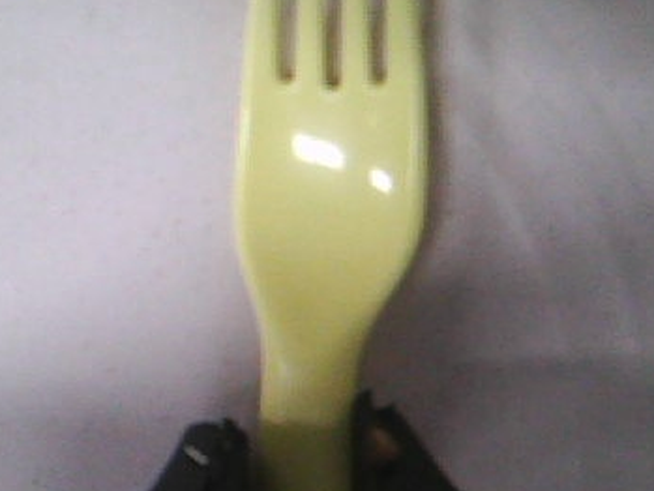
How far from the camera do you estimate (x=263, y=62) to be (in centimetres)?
11.6

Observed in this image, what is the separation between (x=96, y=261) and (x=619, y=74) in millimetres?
75

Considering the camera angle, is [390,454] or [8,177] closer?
[390,454]

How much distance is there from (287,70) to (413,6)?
1.7 centimetres

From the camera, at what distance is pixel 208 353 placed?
0.419ft

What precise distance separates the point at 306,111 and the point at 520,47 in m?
0.03

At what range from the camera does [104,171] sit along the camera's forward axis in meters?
0.13

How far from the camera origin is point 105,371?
13.0cm

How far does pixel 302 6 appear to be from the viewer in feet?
0.38

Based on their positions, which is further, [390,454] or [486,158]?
[486,158]

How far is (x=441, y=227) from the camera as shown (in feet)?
0.41

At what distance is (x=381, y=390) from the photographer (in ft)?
0.41

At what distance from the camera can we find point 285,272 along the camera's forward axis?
115 mm

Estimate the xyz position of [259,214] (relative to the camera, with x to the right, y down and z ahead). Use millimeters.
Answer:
(-8, -4, 115)

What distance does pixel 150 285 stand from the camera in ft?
0.42

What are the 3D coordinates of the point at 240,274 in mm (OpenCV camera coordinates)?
(-12, 4, 127)

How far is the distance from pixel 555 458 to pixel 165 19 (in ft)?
0.26

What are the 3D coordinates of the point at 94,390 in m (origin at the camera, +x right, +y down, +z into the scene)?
(-0.033, 0.021, 0.130)

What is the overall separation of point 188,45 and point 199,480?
0.199 feet

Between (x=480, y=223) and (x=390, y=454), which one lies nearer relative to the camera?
(x=390, y=454)

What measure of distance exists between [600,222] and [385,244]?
0.03 metres
